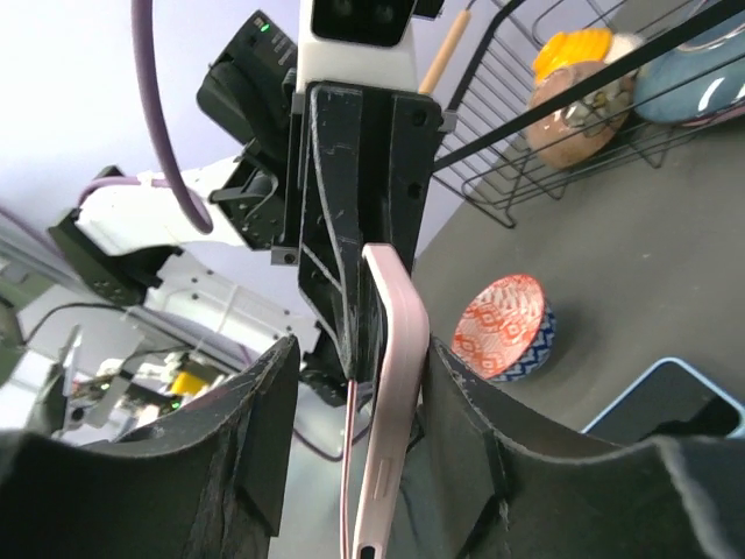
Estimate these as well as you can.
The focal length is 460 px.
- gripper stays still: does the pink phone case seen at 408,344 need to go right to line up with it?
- Nope.
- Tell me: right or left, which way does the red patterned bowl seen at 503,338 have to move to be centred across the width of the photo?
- Left.
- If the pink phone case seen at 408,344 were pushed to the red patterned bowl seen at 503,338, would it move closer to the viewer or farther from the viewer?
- Farther.
